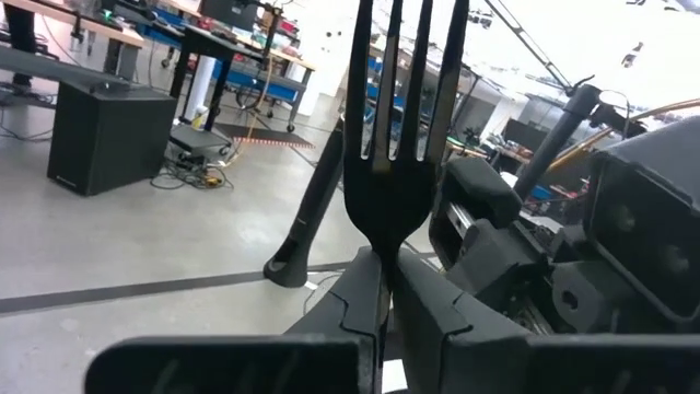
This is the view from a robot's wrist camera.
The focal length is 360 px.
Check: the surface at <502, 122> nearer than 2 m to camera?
no
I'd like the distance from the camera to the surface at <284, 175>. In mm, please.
It's about 3469 mm away.
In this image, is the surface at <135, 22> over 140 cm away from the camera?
yes
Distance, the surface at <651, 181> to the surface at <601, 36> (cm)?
~502.8 cm
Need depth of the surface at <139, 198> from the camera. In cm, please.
I'd estimate 211.2 cm.
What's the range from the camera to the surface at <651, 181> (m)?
Close to 0.105 m.
